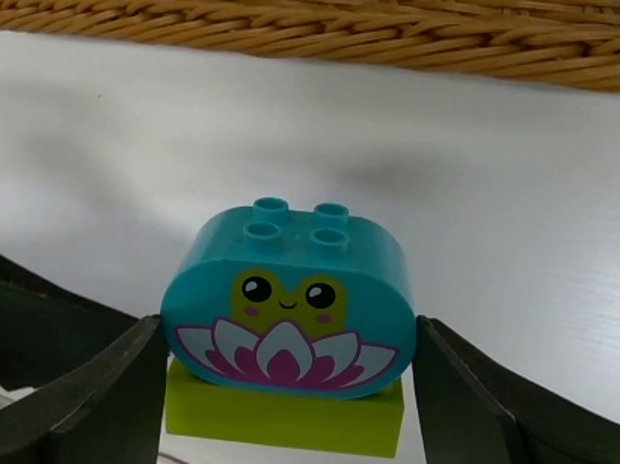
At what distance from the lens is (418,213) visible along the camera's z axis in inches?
10.10

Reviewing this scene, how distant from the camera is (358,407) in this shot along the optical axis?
15.1cm

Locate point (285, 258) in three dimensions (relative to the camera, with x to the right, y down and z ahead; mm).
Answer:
(-6, 6, 137)

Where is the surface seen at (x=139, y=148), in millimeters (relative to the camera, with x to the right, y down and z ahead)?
(-91, -44, 315)

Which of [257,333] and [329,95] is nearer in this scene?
[257,333]

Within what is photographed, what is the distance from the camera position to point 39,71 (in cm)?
33.1

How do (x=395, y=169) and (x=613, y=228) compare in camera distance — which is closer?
(x=613, y=228)

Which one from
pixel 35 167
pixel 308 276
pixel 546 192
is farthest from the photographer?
pixel 35 167

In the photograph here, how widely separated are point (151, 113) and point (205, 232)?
0.170 m

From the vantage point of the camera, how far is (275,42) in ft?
0.659

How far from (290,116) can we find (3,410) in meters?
0.203

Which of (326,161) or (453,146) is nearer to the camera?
(453,146)

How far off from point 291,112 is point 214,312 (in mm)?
149

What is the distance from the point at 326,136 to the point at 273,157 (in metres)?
0.029

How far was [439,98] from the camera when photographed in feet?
0.788

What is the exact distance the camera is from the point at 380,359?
14.4 centimetres

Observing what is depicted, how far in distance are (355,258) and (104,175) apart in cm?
23.1

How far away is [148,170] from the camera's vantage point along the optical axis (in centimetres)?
31.6

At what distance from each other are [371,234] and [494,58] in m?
0.065

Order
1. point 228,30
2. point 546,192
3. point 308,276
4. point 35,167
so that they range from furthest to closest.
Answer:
point 35,167
point 546,192
point 228,30
point 308,276

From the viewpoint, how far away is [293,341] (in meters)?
0.143

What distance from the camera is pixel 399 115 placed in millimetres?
249

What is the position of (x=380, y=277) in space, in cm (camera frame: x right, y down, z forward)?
(1.6, 1.1, 13.6)
